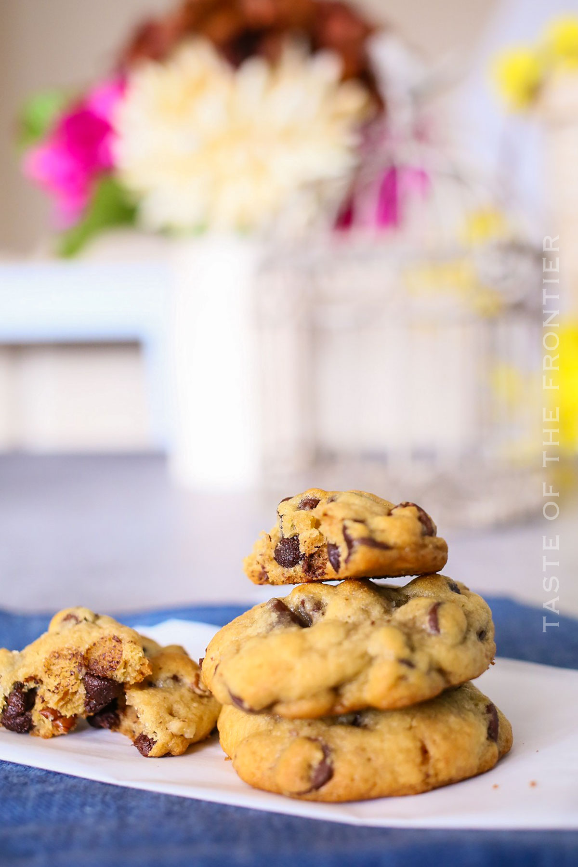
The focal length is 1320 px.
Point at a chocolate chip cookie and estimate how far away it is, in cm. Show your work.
Pixel: (351, 648)
Opposite edges: (203, 668), (491, 627)
Apparent size = √((491 − 203)² + (668 − 627)²) = 291 px
Actual size ≈ 7.2 cm
Distance from the camera = focal length × actual size ÷ apparent size = 1320 × 7.2 ÷ 291 = 32.7 cm
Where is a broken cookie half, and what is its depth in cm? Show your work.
Pixel: (163, 706)
Opposite edges: (126, 735), (199, 671)
Apparent size = √((199 − 126)² + (735 − 671)²) = 97 px
Actual size ≈ 2.7 cm
Distance from the camera = focal length × actual size ÷ apparent size = 1320 × 2.7 ÷ 97 = 36.7 cm
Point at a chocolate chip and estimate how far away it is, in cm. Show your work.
Pixel: (321, 769)
Opposite edges: (315, 791), (326, 744)
Apparent size = √((326 − 315)² + (791 − 744)²) = 48 px
Actual size ≈ 1.1 cm
Distance from the camera = focal length × actual size ÷ apparent size = 1320 × 1.1 ÷ 48 = 30.3 cm
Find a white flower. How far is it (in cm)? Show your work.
Pixel: (233, 135)
Opposite edges: (117, 160), (366, 108)
Apparent size = √((366 − 117)² + (160 − 108)²) = 254 px
Actual size ≈ 15.9 cm
Distance from the camera = focal length × actual size ÷ apparent size = 1320 × 15.9 ÷ 254 = 82.6 cm
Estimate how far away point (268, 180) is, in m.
0.839
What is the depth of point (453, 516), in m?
0.780
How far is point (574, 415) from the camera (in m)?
0.870
